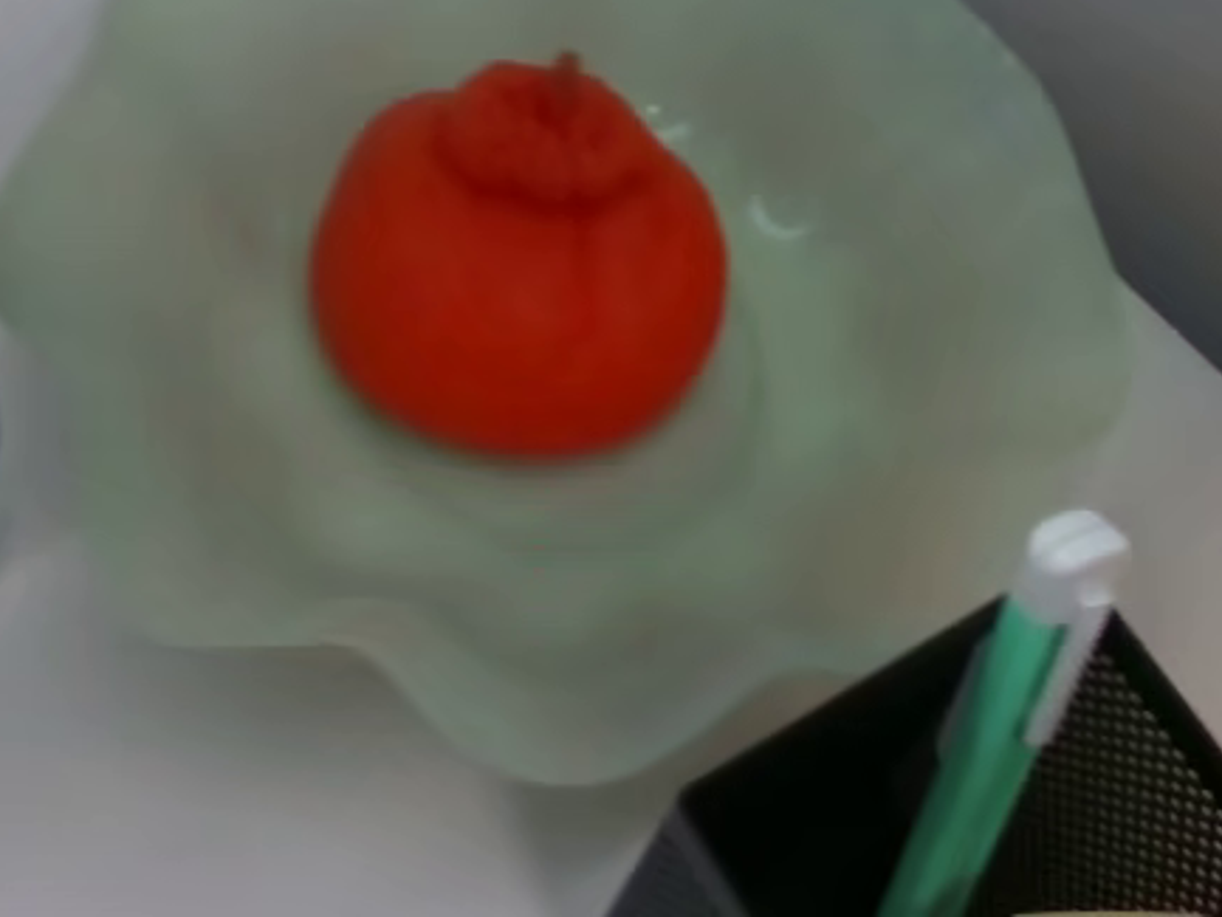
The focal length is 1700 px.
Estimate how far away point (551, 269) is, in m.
0.33
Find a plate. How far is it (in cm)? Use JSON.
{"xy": [963, 156], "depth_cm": 38.1}
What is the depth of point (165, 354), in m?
0.33
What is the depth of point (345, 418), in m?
0.36
